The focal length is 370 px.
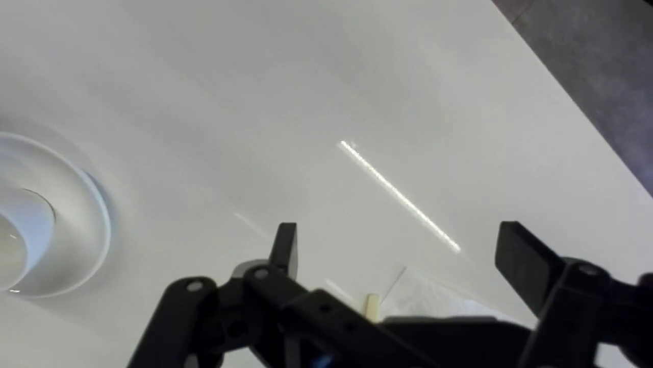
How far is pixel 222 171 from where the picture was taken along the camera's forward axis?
272 mm

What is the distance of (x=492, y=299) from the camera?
12.56 inches

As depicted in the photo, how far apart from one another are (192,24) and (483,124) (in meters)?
0.210

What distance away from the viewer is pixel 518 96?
0.266m

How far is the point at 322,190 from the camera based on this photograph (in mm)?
281

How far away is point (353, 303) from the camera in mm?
315

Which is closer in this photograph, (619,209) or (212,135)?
(212,135)

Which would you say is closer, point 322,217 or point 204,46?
point 204,46

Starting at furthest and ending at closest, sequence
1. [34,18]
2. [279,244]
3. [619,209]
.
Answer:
1. [619,209]
2. [34,18]
3. [279,244]

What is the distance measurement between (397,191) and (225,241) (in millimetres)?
138

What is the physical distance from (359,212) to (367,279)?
0.061 meters

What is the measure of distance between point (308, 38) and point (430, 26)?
0.265 feet

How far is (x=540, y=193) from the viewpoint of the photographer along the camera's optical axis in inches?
11.43

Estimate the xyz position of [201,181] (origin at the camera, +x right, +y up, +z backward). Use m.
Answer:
(-0.093, 0.003, -0.274)

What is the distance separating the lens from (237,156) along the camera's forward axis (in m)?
0.269

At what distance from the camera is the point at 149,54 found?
0.798 ft

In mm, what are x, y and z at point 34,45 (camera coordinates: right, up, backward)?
(-186, 89, -238)

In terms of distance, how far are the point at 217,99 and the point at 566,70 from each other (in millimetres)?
961

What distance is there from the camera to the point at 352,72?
0.254m

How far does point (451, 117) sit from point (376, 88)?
2.31 inches

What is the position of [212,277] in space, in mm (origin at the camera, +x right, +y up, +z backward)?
(-93, -74, -300)

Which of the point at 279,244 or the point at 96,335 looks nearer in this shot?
the point at 279,244

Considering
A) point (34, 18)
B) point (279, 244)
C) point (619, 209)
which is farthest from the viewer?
point (619, 209)
